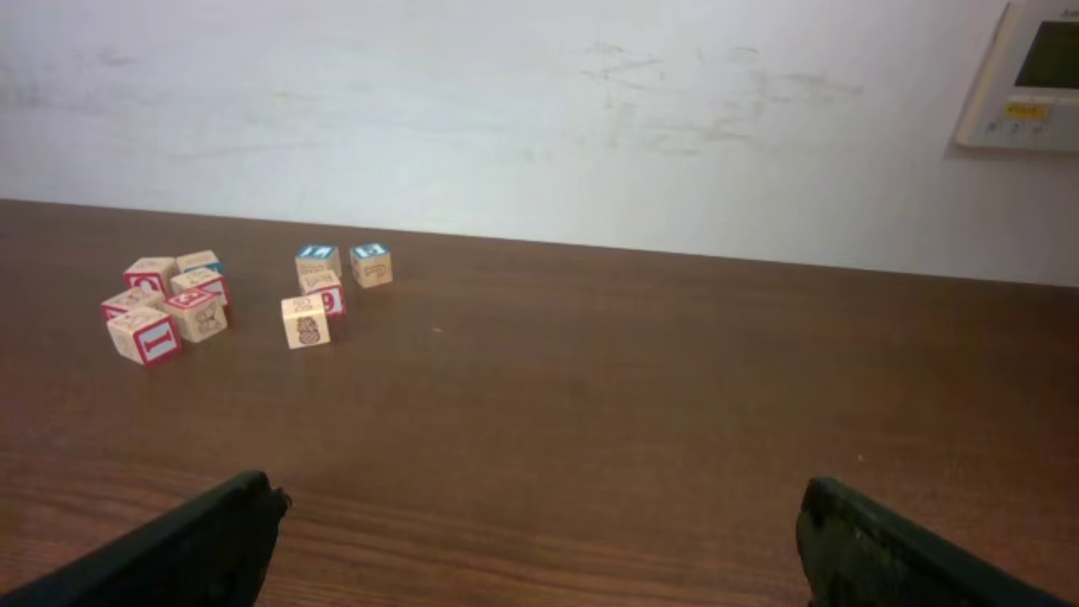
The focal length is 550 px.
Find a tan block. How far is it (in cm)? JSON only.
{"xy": [300, 309], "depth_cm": 42.2}
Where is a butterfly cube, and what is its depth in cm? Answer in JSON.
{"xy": [144, 334], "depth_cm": 39.4}
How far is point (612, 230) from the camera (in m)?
0.620
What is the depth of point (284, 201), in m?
0.650
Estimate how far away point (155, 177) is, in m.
0.654
